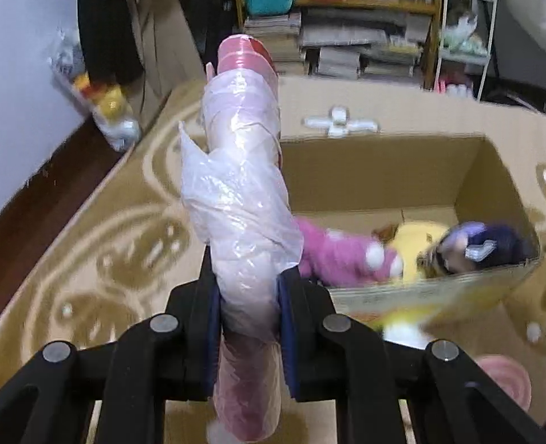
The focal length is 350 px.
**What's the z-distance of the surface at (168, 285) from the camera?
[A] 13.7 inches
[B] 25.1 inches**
A

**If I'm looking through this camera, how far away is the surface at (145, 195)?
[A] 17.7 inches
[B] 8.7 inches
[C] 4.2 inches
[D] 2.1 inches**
A

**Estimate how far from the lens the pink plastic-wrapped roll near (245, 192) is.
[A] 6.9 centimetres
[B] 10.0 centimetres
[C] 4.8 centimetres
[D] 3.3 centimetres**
B

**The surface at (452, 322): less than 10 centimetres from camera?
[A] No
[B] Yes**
A

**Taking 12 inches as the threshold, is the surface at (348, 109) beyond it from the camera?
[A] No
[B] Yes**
B

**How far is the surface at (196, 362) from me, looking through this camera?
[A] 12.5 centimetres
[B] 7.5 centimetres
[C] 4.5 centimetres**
B

